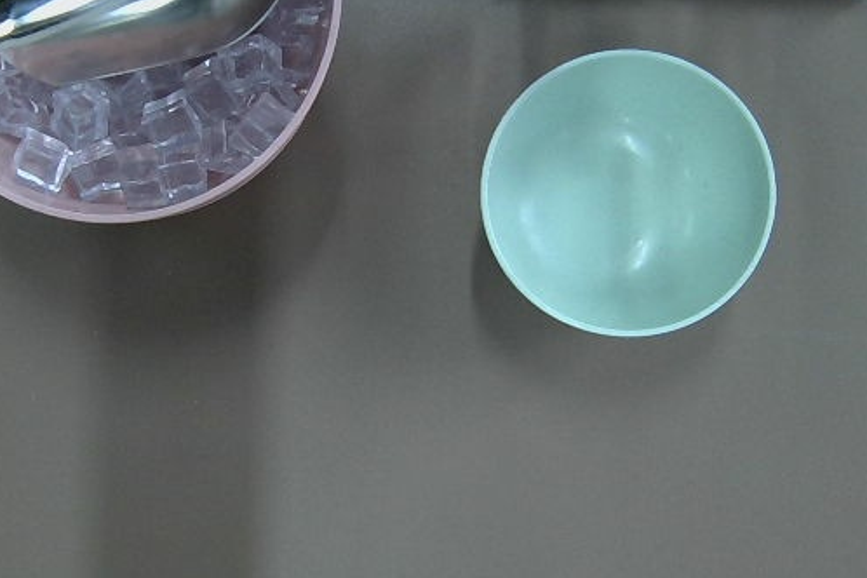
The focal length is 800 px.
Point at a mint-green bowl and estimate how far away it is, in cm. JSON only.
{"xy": [629, 176], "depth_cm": 42.4}
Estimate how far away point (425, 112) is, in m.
0.440
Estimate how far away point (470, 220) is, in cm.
43.6
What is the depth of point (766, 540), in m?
0.420
